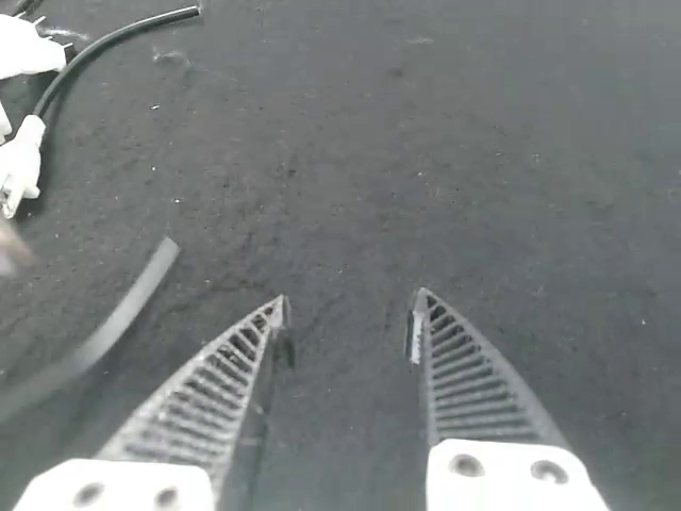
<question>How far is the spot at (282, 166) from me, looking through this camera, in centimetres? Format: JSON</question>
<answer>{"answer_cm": 24.6}</answer>
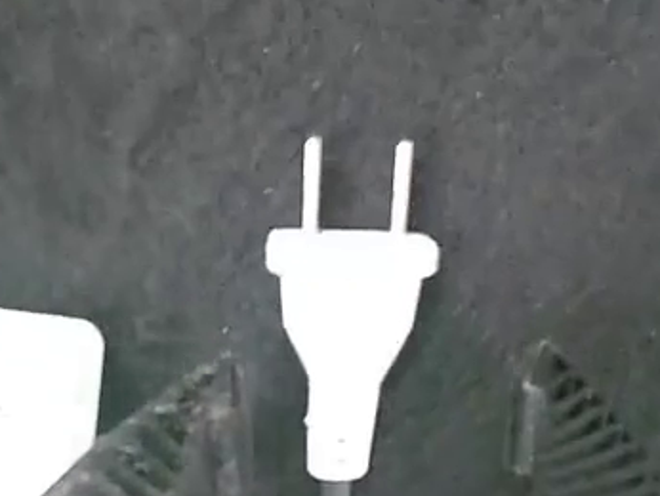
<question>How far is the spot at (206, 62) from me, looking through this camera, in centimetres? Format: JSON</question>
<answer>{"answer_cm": 12.9}</answer>
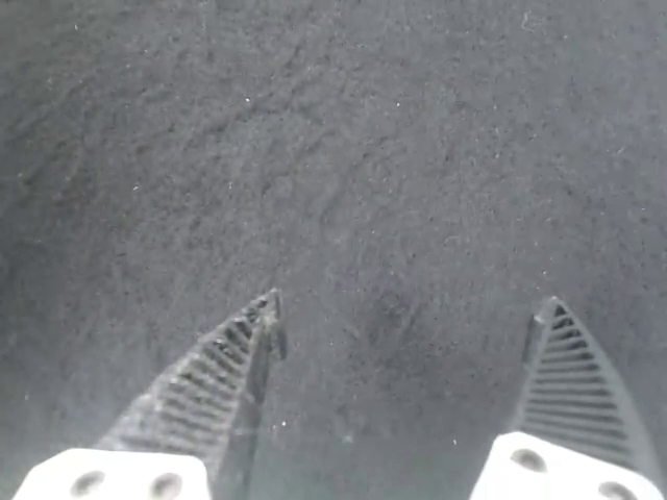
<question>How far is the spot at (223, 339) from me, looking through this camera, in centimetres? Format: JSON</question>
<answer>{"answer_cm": 10.6}</answer>
